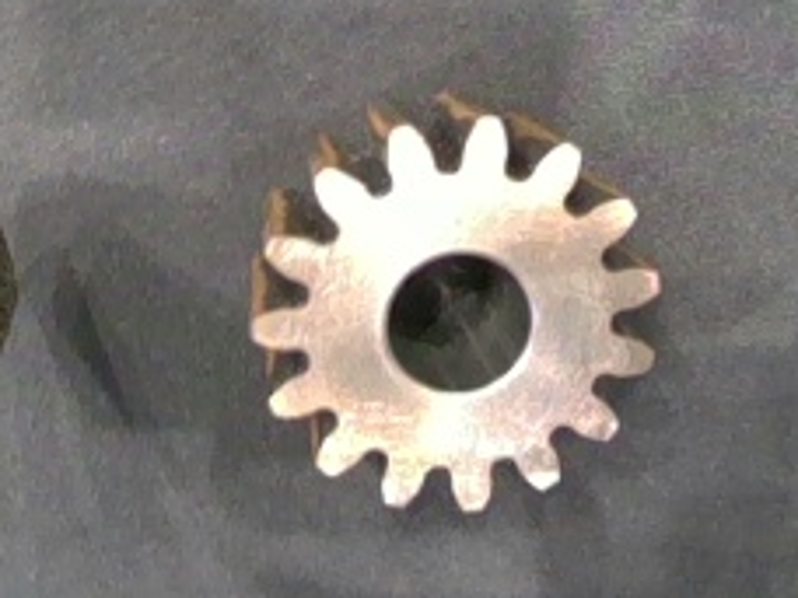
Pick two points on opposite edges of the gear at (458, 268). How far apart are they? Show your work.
Physical span: about 3.8 cm
Edges: (440, 467), (474, 109)
Apparent span = sqrt((474 - 440)^2 + (467 - 109)^2) = 360 px
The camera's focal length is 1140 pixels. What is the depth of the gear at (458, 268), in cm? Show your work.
Depth = focal length * physical span / apparent span = 1140 * 3.8 / 360 = 12.0 cm
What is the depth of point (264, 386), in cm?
14.2
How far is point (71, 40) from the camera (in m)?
0.127
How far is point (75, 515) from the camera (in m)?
0.146
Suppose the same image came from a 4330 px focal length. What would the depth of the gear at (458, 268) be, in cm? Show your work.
Depth = focal length * physical span / apparent span = 4330 * 3.8 / 360 = 45.7 cm
